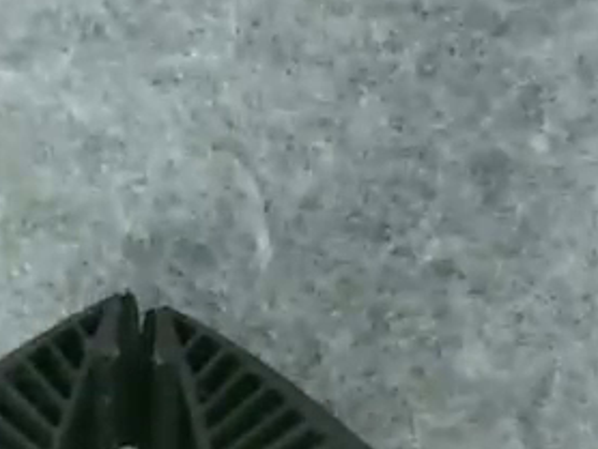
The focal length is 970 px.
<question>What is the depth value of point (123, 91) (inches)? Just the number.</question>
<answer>5.4</answer>
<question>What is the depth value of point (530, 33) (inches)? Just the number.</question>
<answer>5.8</answer>
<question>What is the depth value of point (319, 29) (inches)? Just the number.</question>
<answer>5.6</answer>
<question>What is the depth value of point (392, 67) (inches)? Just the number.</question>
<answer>5.6</answer>
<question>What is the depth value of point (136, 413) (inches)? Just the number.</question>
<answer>4.8</answer>
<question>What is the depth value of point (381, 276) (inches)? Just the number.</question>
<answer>5.6</answer>
